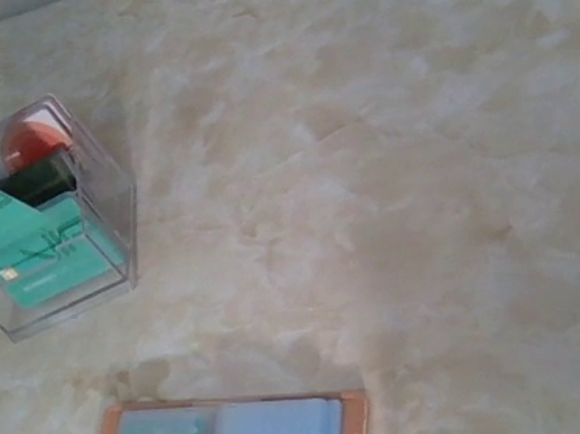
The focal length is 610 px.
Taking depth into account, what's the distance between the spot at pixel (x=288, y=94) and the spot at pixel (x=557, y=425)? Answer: about 11.2 inches
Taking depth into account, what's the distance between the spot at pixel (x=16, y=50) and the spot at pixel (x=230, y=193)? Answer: about 16.3 inches
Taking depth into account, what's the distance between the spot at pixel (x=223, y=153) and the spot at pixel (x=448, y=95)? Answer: about 6.3 inches
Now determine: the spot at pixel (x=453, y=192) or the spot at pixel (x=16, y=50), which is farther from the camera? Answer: the spot at pixel (x=16, y=50)
